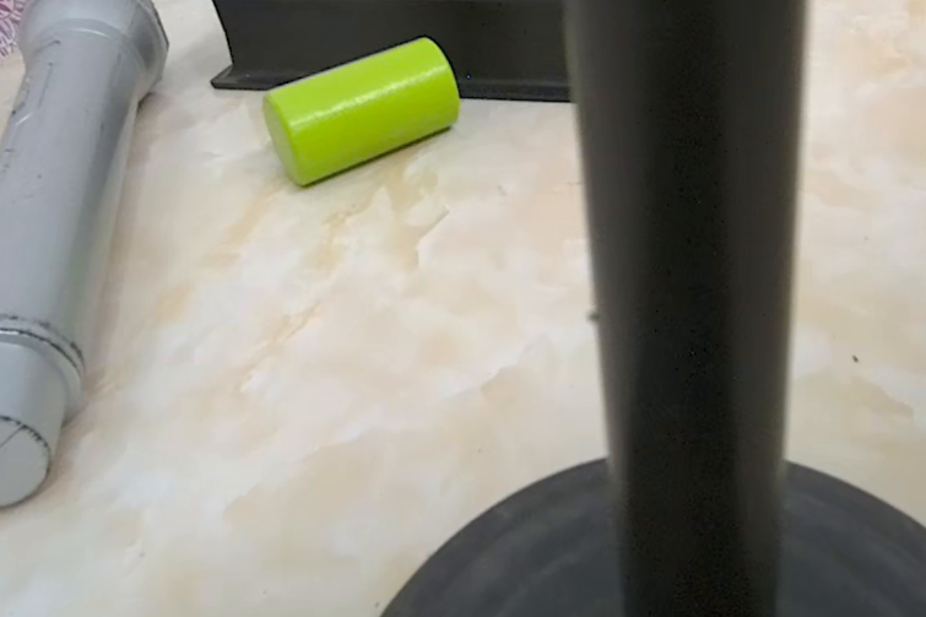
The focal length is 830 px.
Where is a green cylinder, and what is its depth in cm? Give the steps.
Pixel: (369, 104)
Edges: (274, 144), (451, 72)
Size in the image = sqrt((451 - 274)**2 + (144 - 72)**2) = 191 px
Actual size ~ 6.0 cm
Depth = focal length * actual size / size in the image = 830 * 6.0 / 191 = 26.1 cm
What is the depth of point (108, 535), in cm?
16.5
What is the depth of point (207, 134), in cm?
30.2
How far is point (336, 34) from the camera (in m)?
0.310
